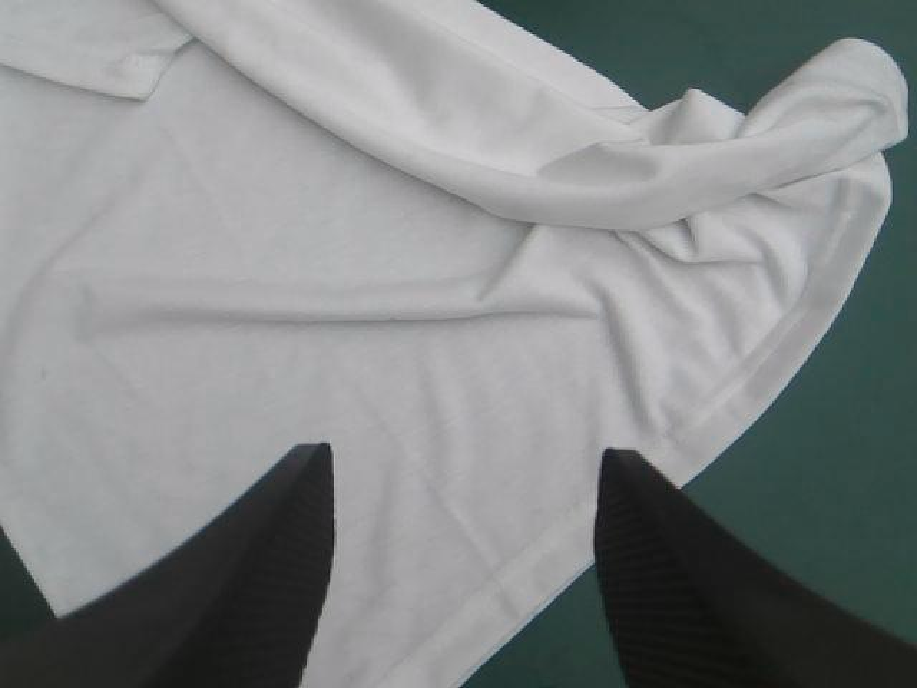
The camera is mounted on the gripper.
- In which lateral direction, left or right, does the T-shirt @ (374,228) sit relative to the gripper?
- I'm going with left.
- How far does the TCP still need to travel forward to reach the level of the T-shirt, in metres? A rough figure will do.
- The T-shirt: 0.23 metres.
